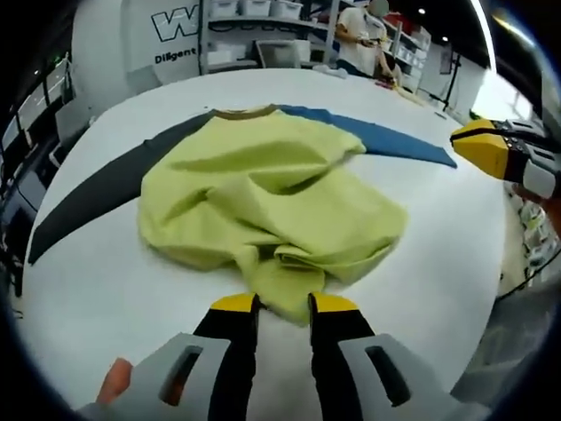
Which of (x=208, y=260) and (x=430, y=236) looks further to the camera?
(x=430, y=236)

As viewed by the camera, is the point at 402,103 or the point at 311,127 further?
the point at 402,103

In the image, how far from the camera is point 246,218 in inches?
5.47

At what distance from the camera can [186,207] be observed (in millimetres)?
161

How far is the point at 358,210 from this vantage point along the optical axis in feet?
0.518

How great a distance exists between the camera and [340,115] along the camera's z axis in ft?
1.159

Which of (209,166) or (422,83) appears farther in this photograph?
(422,83)

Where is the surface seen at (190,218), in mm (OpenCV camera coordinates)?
(-80, 7, 155)

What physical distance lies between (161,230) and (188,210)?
3.3cm

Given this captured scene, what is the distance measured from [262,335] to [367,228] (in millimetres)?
112

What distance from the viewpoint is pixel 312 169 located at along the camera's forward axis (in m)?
0.175

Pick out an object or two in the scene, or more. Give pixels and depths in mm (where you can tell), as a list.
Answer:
- dark grey sleeve (86, 197)
- blue sleeve (379, 139): 288 mm
- white table (104, 281)
- garment (264, 197): 143 mm
- person (361, 42)

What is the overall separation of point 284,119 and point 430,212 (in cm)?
26.5

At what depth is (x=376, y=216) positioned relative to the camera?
162mm

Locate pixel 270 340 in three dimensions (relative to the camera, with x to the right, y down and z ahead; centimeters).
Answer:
(-0.7, 8.4, 10.1)

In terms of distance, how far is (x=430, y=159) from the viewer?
0.279 metres

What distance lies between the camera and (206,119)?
0.279 metres

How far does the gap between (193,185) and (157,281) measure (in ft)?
0.332
